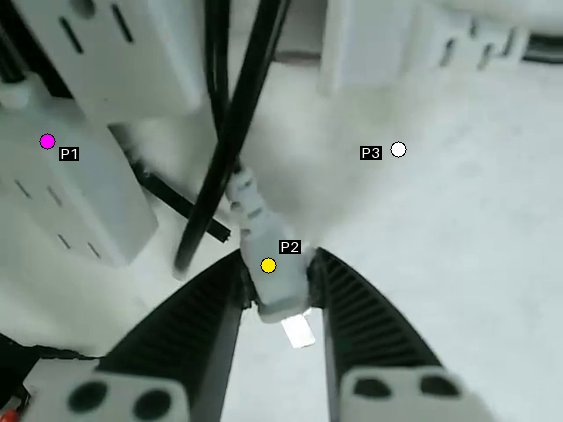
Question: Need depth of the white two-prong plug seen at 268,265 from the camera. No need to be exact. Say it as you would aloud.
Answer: twelve centimetres

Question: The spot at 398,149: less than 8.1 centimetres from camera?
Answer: no

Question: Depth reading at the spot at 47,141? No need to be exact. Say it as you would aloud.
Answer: nine centimetres

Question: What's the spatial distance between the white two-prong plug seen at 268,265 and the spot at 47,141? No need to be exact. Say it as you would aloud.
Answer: six centimetres

